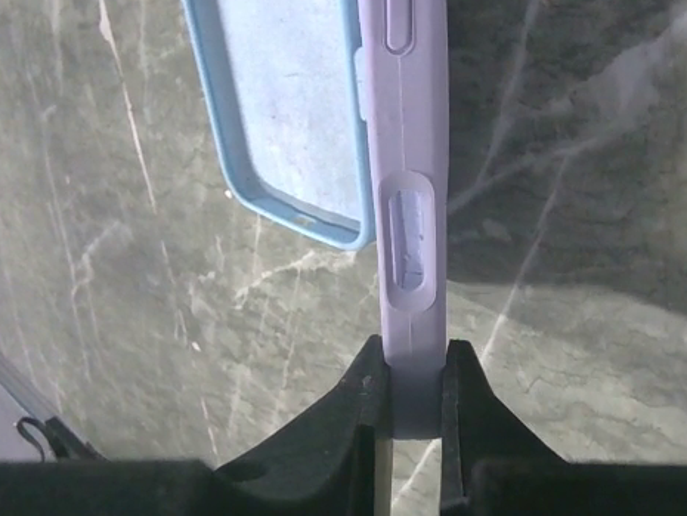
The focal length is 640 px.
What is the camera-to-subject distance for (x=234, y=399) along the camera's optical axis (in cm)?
35.2

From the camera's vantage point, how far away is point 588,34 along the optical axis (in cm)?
12.9

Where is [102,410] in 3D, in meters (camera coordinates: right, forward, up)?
(-0.198, 0.572, -0.128)

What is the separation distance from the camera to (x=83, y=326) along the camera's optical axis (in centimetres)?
50.7

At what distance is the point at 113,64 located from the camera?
0.30m

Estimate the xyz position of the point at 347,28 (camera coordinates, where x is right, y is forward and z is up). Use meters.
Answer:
(0.002, 0.174, 0.061)

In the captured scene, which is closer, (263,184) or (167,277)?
(263,184)

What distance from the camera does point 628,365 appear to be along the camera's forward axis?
6.04 inches

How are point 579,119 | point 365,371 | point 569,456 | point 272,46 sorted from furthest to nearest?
point 272,46
point 569,456
point 579,119
point 365,371

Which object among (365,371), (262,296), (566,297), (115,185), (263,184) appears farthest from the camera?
(115,185)

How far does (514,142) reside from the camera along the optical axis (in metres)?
0.15

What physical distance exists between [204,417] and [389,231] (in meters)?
0.32

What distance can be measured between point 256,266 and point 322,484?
8.34 inches

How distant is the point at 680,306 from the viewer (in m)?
0.14

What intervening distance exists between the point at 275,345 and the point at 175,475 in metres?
0.25

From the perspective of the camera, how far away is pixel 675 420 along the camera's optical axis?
149mm

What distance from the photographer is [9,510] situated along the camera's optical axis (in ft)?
0.12

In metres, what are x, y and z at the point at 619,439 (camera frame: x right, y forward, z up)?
(0.075, 0.164, -0.050)

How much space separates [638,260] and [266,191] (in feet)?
0.46

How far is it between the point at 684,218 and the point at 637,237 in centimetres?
1.2

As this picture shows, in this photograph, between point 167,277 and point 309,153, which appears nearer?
point 309,153

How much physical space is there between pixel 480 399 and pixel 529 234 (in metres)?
0.07

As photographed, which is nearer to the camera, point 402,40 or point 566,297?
point 402,40
